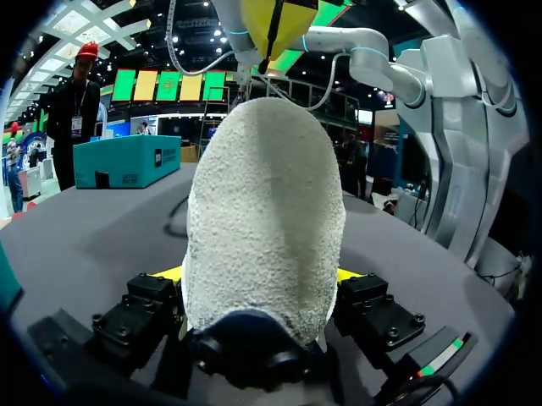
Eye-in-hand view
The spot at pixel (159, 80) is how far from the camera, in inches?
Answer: ~151.0 inches
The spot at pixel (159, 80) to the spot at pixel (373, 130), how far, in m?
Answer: ~6.224 meters
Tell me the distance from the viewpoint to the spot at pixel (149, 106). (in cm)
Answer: ~402.3 centimeters
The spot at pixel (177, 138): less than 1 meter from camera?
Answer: Yes
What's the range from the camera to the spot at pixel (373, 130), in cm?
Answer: ~354.8 centimeters
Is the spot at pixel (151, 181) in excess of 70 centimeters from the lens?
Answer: No
